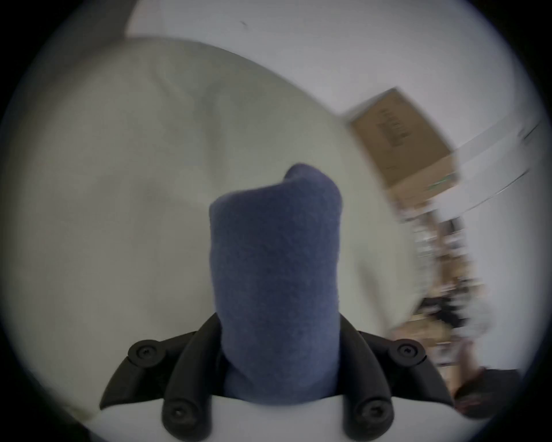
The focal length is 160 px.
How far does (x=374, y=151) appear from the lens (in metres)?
0.85

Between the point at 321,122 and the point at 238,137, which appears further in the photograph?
the point at 321,122

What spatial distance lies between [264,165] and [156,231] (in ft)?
0.68

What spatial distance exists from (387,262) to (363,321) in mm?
240

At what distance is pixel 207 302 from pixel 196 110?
0.33 meters

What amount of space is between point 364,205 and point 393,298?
0.31m

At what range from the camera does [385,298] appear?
0.35 metres

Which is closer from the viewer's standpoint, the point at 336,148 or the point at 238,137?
the point at 238,137

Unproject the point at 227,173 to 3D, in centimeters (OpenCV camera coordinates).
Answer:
(-7.5, -7.5, 23.7)

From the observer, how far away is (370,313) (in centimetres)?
29.3

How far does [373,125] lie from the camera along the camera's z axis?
849mm

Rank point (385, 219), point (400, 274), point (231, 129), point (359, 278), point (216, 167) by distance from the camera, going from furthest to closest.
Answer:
point (385, 219) → point (400, 274) → point (359, 278) → point (231, 129) → point (216, 167)

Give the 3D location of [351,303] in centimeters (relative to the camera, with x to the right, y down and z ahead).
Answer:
(14.6, 15.9, 27.0)

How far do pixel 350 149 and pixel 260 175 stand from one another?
0.57m

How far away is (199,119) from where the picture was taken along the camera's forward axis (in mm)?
244

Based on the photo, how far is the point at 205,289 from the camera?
0.17 m

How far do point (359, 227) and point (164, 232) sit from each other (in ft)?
1.35

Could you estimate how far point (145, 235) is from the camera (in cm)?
14.8

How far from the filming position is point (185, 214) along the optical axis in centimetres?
18.3

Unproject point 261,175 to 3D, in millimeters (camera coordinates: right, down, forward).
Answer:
(-26, -79, 273)

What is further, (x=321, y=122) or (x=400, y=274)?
(x=321, y=122)

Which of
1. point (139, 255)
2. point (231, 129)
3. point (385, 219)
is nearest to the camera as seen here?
point (139, 255)

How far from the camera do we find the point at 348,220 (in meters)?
0.37
